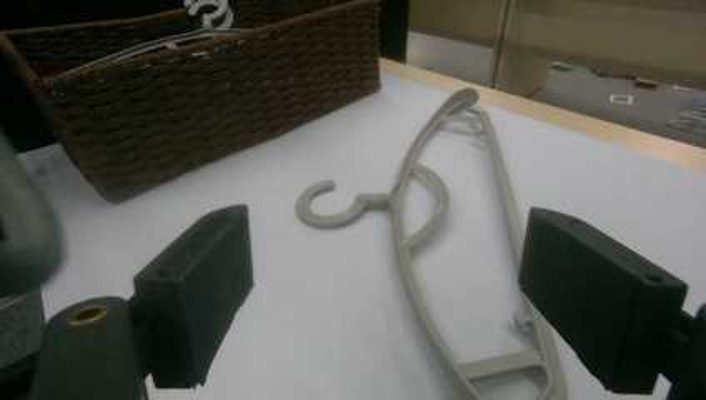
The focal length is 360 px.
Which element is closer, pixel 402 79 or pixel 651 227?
pixel 651 227

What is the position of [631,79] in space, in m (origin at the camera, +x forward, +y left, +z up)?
(2.022, -1.582, 0.691)

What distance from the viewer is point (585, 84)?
2.016m

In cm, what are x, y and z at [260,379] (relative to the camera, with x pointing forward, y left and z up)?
(20.8, 5.3, -10.3)

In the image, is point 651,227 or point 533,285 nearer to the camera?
point 533,285

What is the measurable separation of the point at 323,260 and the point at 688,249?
265mm

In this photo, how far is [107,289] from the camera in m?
0.268

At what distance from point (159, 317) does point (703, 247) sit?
1.142 feet

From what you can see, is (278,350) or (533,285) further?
(278,350)

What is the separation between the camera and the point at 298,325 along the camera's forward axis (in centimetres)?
23.4

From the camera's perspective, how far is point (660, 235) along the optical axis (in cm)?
27.1

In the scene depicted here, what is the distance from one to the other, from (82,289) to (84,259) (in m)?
0.035

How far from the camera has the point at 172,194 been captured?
1.169 feet

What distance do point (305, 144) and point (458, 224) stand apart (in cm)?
20.5

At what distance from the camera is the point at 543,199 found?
1.028 ft

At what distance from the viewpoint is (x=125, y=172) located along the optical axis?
1.127 feet

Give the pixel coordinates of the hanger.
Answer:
[402, 250]

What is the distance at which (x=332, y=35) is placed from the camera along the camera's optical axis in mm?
431
